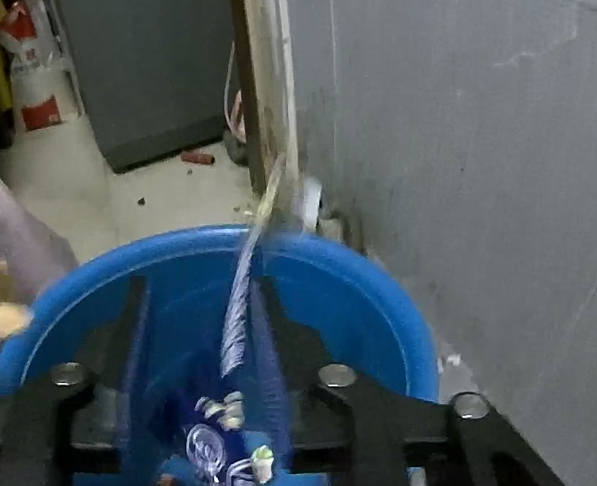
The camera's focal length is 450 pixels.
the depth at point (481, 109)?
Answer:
518 millimeters
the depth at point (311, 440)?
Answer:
73 millimeters
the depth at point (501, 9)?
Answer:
419 millimeters
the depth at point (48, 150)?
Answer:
1287 millimeters
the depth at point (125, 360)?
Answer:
83 millimeters
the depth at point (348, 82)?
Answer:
785 millimeters
